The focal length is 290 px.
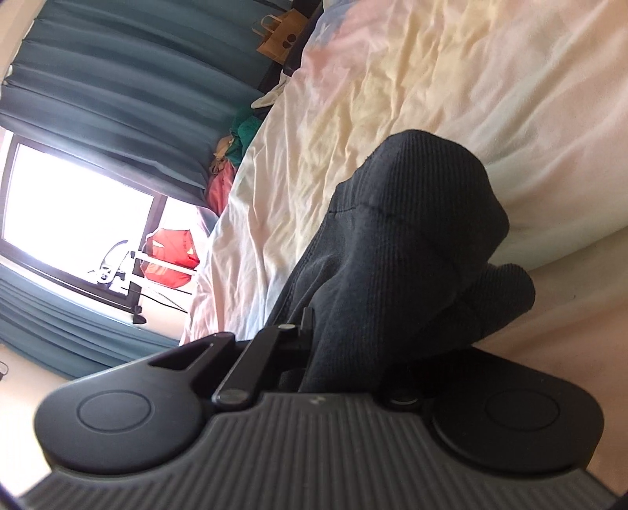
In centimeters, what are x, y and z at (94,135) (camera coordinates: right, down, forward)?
(-129.4, -63.8, 122.4)

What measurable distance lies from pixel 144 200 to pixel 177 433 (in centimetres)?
205.2

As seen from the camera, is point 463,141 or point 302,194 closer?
point 463,141

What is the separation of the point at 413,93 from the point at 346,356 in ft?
0.89

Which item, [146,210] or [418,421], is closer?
[418,421]

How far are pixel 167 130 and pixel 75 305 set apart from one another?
4.342ft

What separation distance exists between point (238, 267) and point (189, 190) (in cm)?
110.3

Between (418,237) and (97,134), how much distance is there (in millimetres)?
1862

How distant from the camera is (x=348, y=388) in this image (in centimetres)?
6.1

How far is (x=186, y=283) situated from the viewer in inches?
53.79

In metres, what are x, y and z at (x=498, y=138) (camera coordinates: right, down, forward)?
(0.113, -0.068, 0.151)

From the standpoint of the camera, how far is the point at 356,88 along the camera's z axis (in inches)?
14.03

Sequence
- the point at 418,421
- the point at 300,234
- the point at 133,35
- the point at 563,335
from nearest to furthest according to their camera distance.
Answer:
1. the point at 418,421
2. the point at 563,335
3. the point at 300,234
4. the point at 133,35

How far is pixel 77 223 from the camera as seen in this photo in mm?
1537

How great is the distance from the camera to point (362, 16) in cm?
40.4

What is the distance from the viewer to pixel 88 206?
1.55 meters

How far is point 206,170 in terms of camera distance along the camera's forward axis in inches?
59.61

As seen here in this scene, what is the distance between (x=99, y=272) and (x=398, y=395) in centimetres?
137.5

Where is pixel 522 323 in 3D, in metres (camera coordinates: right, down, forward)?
(0.099, 0.038, 0.115)

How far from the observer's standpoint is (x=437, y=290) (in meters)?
0.06

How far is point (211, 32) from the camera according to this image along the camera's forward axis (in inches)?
54.28

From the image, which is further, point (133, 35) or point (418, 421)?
point (133, 35)

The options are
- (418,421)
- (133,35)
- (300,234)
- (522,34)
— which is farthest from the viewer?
(133,35)
